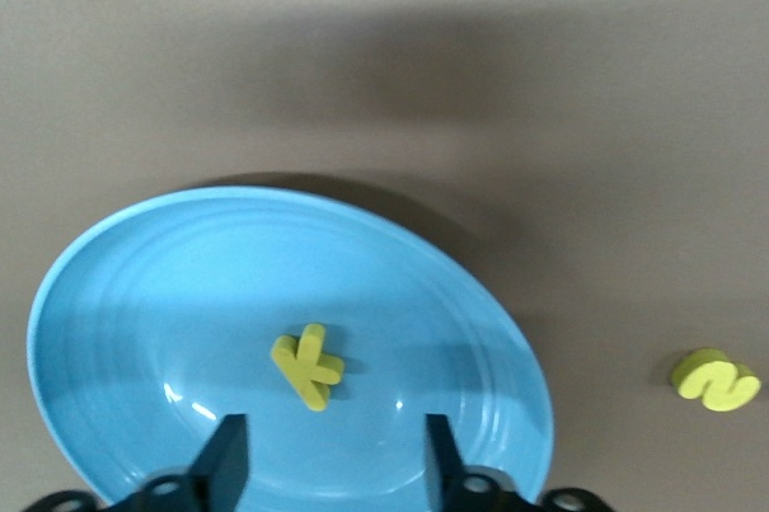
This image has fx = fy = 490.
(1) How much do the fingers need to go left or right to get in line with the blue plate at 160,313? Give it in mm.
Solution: left: 68
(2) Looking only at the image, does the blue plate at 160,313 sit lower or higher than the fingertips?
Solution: higher
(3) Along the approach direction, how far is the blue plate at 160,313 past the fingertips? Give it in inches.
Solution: 1.0
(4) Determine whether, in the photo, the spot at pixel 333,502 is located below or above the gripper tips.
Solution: below
